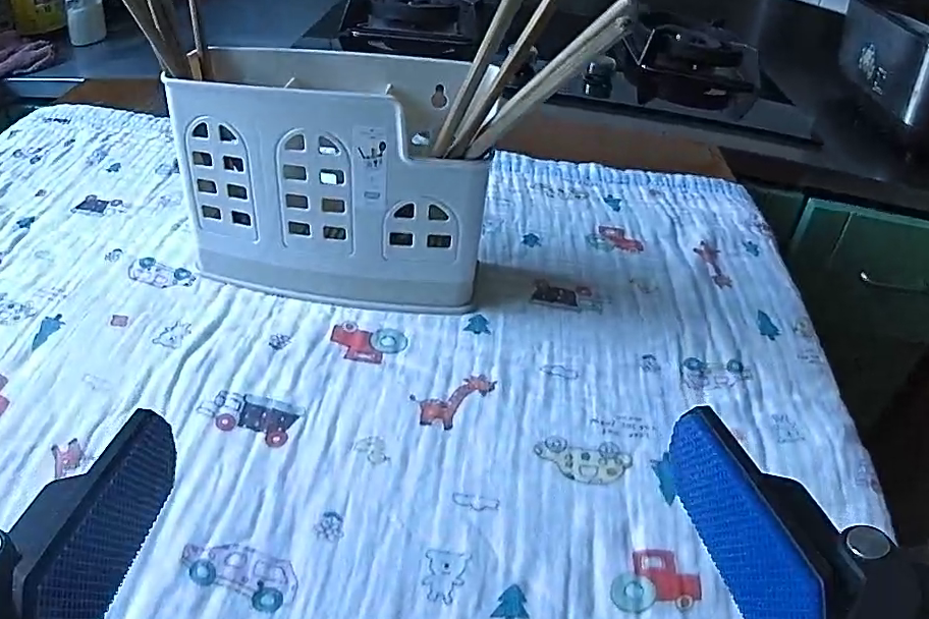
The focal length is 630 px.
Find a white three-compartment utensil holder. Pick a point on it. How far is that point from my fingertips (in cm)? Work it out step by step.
Where the fingertips would meet: pixel (422, 414), depth ≈ 12.9 cm
White three-compartment utensil holder: pixel (315, 188), depth ≈ 35.2 cm
Forward = object depth - fingertip depth = 35.2 - 12.9 = 22.3 cm
Right of the fingertips ≈ -5.9 cm
Down from the fingertips ≈ -6.6 cm
Distance = sqrt(forward^2 + right^2 + down^2) = sqrt(22.3^2 + (-5.9)^2 + (-6.6)^2) = 24.0 cm
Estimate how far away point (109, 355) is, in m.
0.340
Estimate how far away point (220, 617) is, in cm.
22.2
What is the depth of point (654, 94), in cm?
78.6
